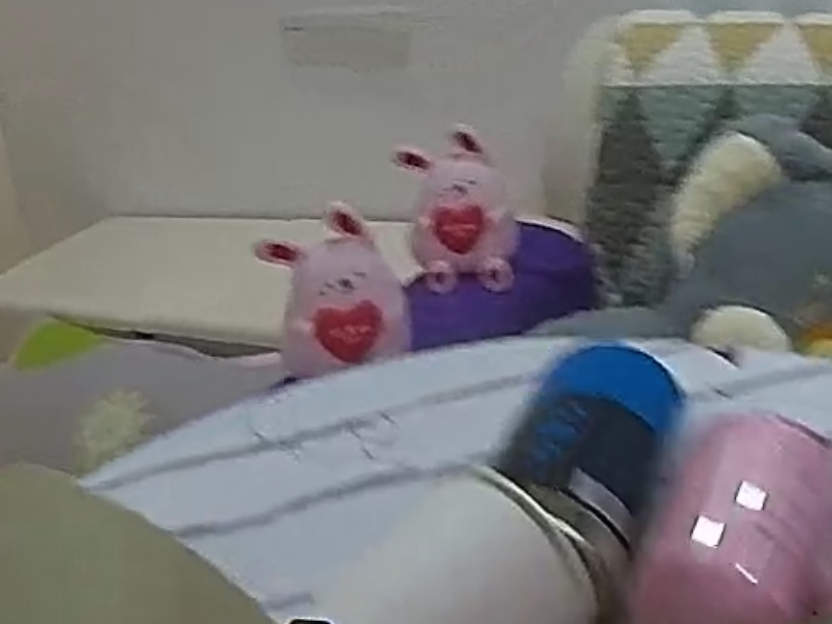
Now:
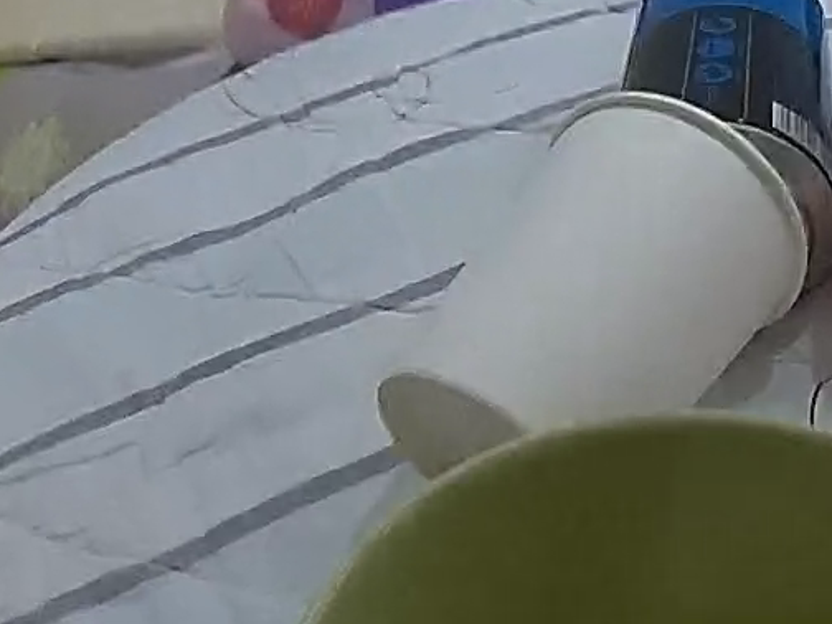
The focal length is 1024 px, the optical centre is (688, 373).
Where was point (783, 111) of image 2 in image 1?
[590, 484]
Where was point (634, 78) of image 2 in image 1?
[498, 450]
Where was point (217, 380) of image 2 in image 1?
out of view
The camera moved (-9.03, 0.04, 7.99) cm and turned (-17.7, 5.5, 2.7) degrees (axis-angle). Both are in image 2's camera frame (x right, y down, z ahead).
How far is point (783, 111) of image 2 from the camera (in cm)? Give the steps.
Match in image 1: (590, 484)
Lens distortion: small
Without the rotation = (590, 484) rotated by (17.7, -5.5, -2.7) degrees = (485, 171)
Shift in x = 485 - 783 = -298 px
Pixels from centre = 485 - 688 = -203 px
Depth = (focal length * move right - pixels from centre * move ahead) / shift = (1024 * (-9.03) - (-203) * 7.99) / (-298) = (-9246.72 - (-1621.97)) / (-298) = -7624.75 / (-298) = 25.6 cm
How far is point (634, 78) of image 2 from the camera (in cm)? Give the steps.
Match in image 1: (498, 450)
Lens distortion: too large to triangulate
Estimated depth: about 27.6 cm
